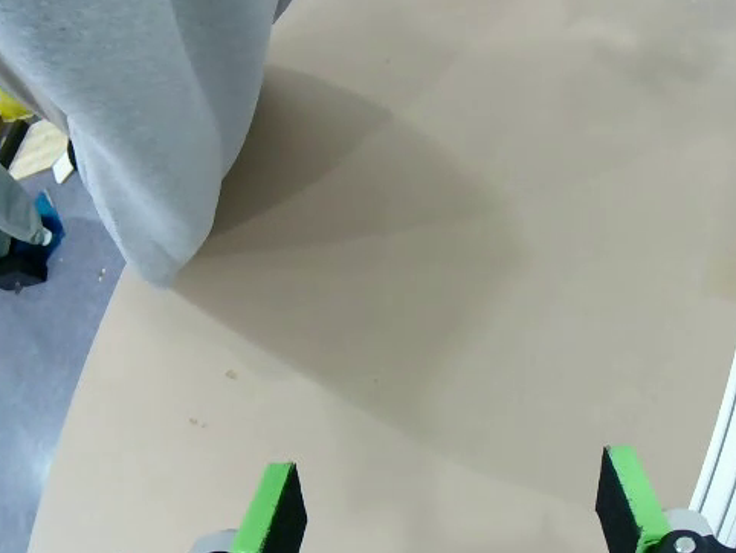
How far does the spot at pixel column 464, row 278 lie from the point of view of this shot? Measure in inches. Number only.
17.8
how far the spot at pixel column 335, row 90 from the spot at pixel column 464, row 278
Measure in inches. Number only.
9.8
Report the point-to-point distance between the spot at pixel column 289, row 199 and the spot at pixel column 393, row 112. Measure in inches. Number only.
5.2
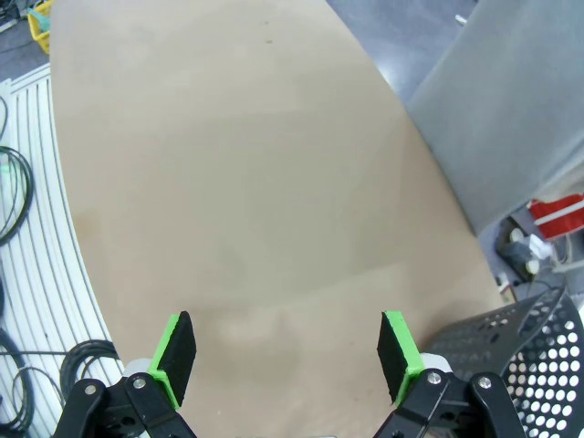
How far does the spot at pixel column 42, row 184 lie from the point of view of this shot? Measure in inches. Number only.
20.5
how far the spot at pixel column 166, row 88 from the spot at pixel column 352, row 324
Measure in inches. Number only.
18.3
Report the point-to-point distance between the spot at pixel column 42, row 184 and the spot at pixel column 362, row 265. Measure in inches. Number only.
24.3
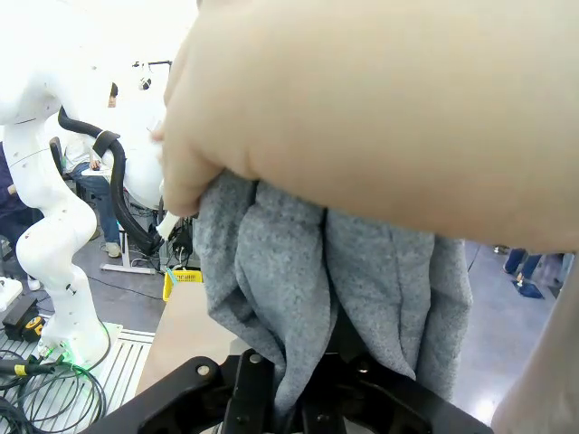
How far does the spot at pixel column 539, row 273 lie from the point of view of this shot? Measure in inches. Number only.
117.1
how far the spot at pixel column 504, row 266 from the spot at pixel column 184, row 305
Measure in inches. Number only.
140.2
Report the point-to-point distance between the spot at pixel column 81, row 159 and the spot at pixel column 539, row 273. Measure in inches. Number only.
189.0
